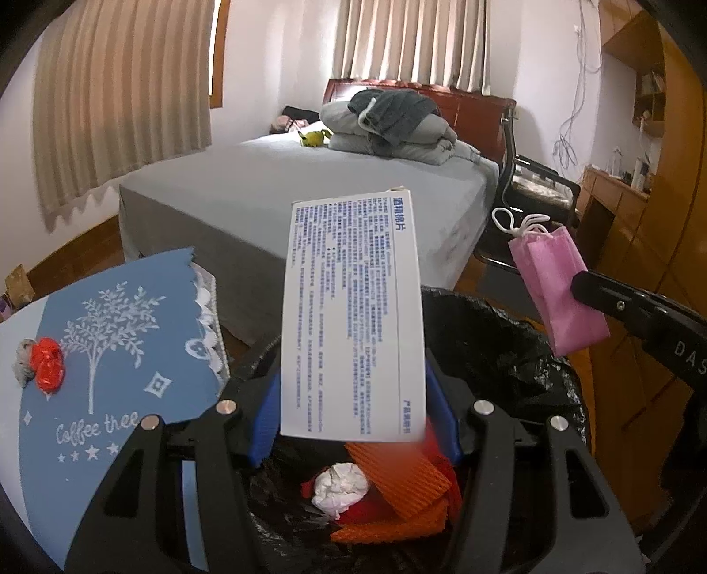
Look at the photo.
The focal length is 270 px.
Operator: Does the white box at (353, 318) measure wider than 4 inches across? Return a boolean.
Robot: False
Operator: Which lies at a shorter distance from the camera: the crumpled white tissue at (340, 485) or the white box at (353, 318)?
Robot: The white box.
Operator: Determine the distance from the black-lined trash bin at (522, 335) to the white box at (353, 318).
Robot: 9.7 inches.
